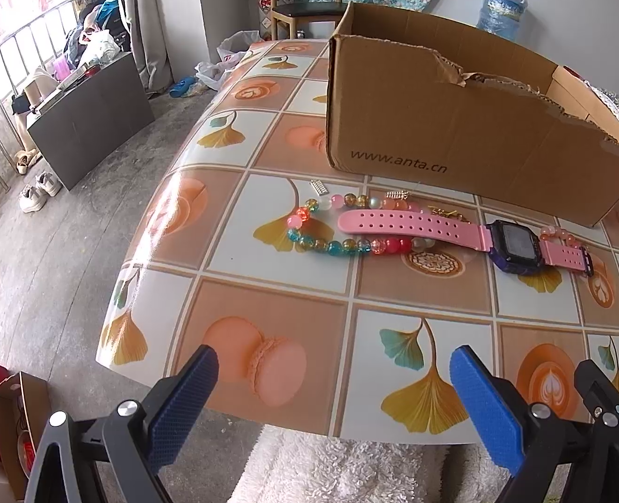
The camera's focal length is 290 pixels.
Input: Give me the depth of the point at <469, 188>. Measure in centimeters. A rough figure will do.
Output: 22 cm
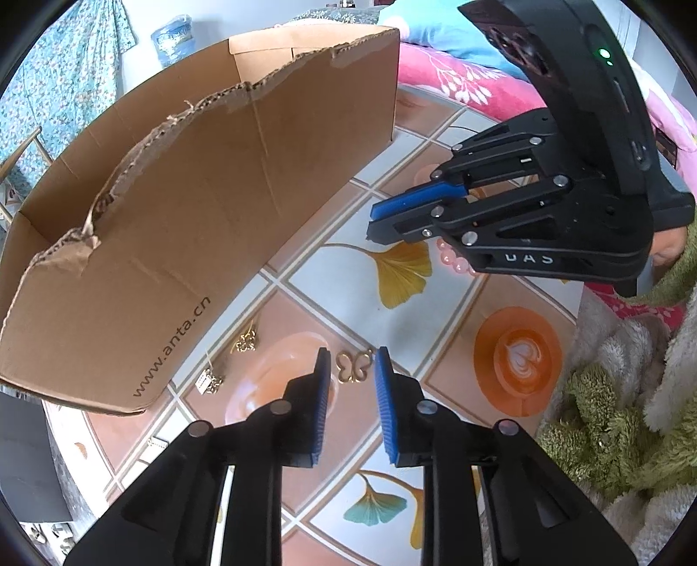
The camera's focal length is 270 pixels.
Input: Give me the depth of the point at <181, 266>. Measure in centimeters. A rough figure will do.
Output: 11 cm
